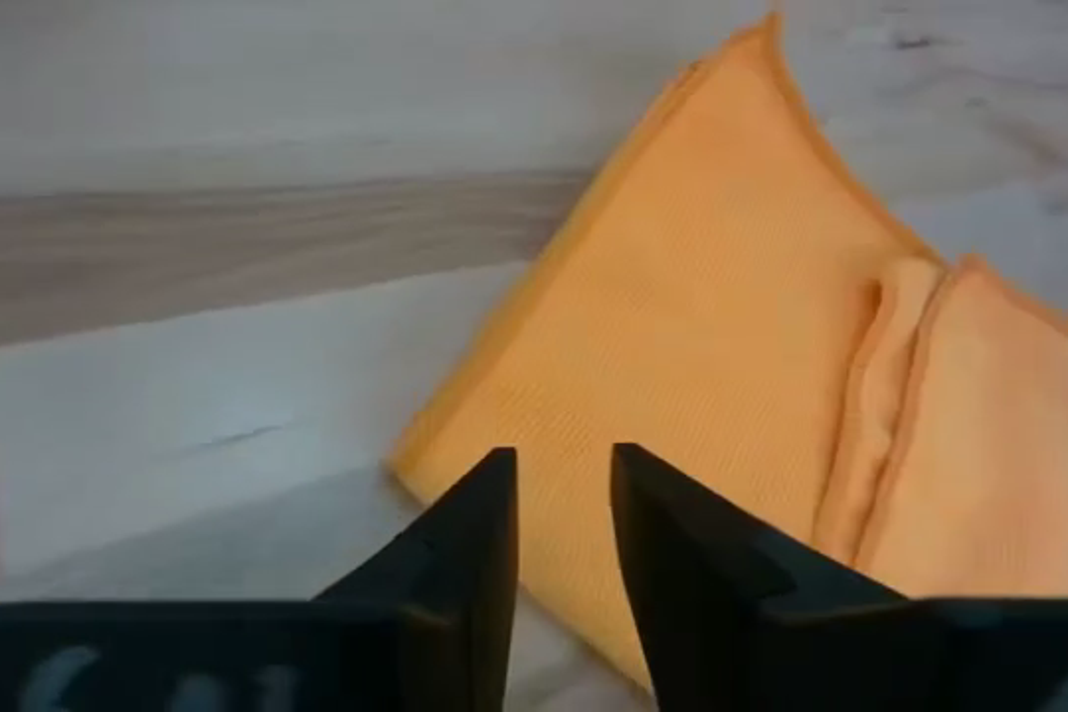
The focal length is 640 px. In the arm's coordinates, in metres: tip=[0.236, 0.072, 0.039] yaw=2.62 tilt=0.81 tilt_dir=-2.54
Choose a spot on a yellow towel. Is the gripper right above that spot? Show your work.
Yellow towel: pixel (736, 323)
Spot straight below the gripper: (460, 510)
Error right in the image ≈ 0.089 m
Error up in the image ≈ 0.062 m
Image right, in the arm's axes = (cos(yaw), sin(yaw)) = (cos(2.62), sin(2.62)) = (-0.867, 0.498)
Image up, in the arm's axes = (-sin(yaw), cos(yaw)) = (-0.498, -0.867)
Move = error right · image right + error up · image up = 0.089 · (-0.867, 0.498) + 0.062 · (-0.498, -0.867) = (-0.108, -0.009) m
New position = tip + move = (0.236, 0.072) + (-0.108, -0.009) = (0.128, 0.063) m
Length of the move = √((-0.108)² + (-0.009)²) = 0.108 m
Lined up (within 0.02 m)? 0.108 ≥ 0.02, so no
